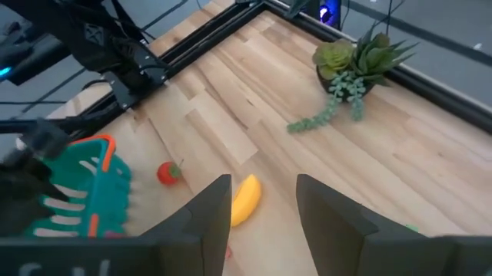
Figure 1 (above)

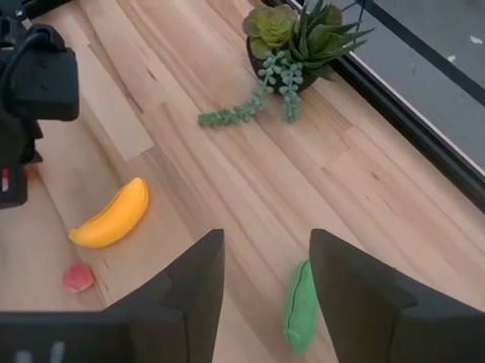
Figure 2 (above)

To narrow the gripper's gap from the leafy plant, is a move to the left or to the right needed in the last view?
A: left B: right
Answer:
B
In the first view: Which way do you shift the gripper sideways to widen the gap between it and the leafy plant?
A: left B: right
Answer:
A
